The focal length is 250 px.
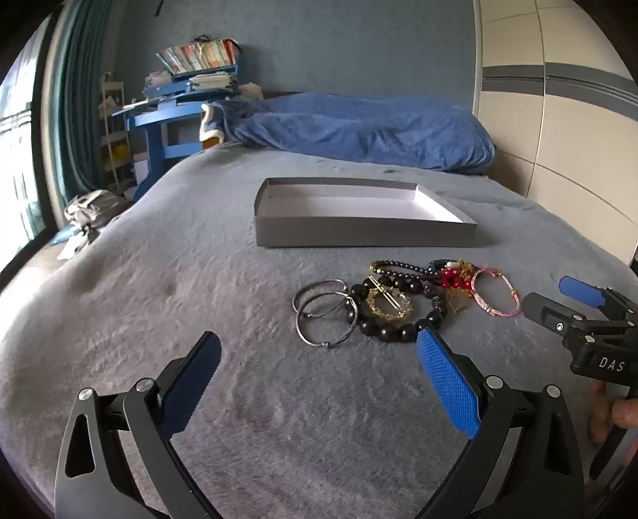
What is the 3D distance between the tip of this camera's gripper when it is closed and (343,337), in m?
0.041

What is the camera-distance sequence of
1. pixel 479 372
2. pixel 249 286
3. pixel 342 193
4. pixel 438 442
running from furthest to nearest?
pixel 342 193 > pixel 249 286 > pixel 438 442 > pixel 479 372

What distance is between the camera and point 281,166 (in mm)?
665

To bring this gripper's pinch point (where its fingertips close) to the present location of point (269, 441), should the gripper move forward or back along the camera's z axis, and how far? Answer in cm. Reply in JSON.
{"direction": "back", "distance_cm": 3.1}

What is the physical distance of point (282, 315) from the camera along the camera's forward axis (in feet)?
0.604

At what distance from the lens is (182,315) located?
171mm

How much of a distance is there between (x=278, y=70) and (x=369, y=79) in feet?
2.204

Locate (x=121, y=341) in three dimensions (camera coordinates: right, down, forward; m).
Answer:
(-0.150, 0.059, 0.135)

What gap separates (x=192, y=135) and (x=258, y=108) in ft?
2.761

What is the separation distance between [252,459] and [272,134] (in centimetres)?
107.2

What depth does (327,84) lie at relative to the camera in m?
1.434

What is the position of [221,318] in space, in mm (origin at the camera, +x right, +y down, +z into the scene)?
(-75, 42, 175)

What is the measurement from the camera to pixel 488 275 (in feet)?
0.801

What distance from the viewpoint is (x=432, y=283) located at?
0.226 meters

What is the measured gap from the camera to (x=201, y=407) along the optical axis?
0.360 ft

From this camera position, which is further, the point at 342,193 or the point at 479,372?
the point at 342,193

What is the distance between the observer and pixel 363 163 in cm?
87.2

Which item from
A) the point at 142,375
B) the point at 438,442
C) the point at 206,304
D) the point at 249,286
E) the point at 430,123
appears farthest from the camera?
the point at 430,123

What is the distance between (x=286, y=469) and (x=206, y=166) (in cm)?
67.7

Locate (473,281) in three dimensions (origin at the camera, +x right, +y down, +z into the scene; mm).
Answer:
(158, 18, 216)

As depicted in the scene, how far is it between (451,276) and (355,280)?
0.101 meters

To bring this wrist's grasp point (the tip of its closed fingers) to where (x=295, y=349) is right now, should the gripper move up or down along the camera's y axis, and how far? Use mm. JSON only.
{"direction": "down", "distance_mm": 22}

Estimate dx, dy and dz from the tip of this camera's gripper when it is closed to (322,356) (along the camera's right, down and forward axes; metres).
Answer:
(0.002, 0.026, 0.022)

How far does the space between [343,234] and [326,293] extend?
8.4 centimetres

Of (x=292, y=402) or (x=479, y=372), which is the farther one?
(x=292, y=402)

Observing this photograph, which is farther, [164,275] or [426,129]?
[426,129]

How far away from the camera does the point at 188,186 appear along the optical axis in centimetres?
45.1
